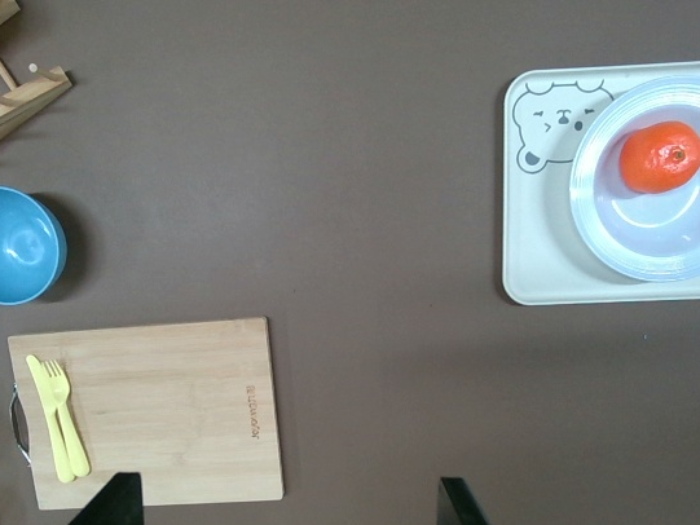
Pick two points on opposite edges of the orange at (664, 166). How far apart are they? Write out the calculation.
Actual size ≈ 7.2 cm
Edges: (652, 124), (671, 189)
Apparent size = √((671 - 652)² + (189 - 124)²) = 68 px
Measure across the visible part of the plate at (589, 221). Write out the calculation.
Actual size ≈ 22.4 cm
Edges: (650, 80), (650, 279)
Apparent size = 279 - 80 = 199 px
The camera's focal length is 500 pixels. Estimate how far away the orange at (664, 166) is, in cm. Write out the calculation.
Distance from the camera = focal length × actual size / apparent size = 500 × 7.2 / 68 = 52.9 cm
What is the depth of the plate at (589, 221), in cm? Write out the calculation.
Distance from the camera = focal length × actual size / apparent size = 500 × 22.4 / 199 = 56.3 cm
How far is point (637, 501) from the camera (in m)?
0.639
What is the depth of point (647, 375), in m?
0.614
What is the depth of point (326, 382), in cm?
63.3
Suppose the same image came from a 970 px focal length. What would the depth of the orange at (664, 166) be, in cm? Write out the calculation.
Distance from the camera = focal length × actual size / apparent size = 970 × 7.2 / 68 = 102.7 cm
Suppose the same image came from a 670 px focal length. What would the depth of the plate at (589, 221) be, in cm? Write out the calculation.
Distance from the camera = focal length × actual size / apparent size = 670 × 22.4 / 199 = 75.4 cm
